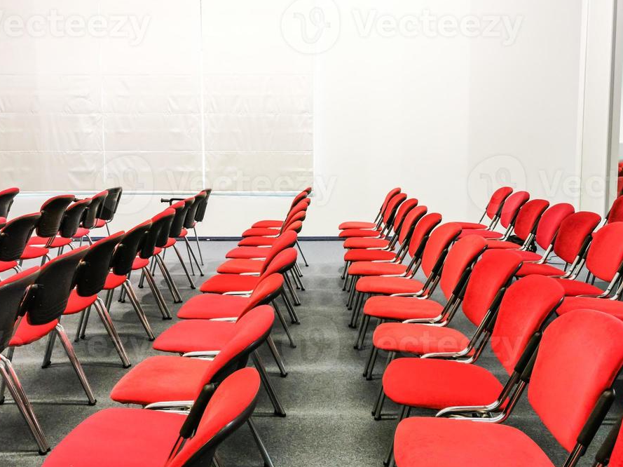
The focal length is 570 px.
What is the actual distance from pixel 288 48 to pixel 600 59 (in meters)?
3.95

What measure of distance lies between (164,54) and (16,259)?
429 centimetres

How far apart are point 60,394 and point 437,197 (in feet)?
19.9

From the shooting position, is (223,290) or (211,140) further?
(211,140)

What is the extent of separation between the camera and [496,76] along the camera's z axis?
7997 mm

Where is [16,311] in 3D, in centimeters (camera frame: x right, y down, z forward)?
(-127, 33, 247)

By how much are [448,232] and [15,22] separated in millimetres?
7237

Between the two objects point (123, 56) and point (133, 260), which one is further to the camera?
point (123, 56)

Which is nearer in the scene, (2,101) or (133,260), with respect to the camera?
(133,260)

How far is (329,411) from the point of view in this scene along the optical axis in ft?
10.2

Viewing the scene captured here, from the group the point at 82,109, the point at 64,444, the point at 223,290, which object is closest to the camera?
the point at 64,444

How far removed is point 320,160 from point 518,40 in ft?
10.6

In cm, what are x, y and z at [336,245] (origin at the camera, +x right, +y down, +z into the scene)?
(34, 16, 803)

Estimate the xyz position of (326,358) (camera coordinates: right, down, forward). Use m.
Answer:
(0.10, 0.83, 3.86)

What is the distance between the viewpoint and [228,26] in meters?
7.90

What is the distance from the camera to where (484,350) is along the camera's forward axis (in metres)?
4.15

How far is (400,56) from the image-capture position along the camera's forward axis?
7976 mm

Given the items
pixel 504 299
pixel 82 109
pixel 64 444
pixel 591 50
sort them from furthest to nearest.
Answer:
pixel 82 109 → pixel 591 50 → pixel 504 299 → pixel 64 444

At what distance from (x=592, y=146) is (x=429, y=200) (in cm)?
222

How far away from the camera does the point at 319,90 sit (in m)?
8.02

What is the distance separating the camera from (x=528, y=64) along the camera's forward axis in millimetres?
7951

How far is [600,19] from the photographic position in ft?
21.8

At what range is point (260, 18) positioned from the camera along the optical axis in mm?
7863
